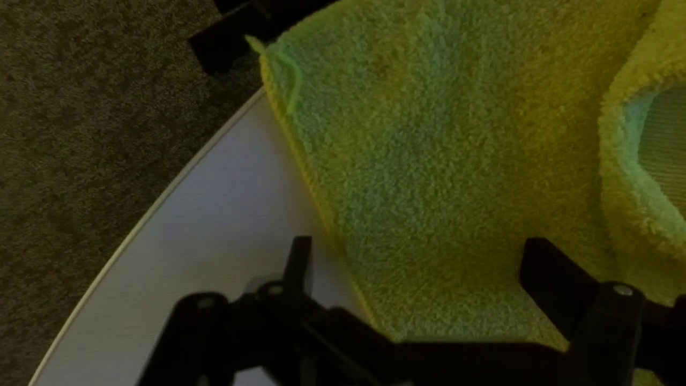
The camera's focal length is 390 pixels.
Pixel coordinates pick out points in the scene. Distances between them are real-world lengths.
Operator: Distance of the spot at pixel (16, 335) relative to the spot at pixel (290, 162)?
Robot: About 1344 millimeters.
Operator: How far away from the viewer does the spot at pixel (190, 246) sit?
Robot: About 170 millimeters.
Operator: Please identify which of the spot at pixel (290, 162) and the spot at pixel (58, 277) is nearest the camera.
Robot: The spot at pixel (290, 162).
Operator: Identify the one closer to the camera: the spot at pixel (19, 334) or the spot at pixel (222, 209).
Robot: The spot at pixel (222, 209).
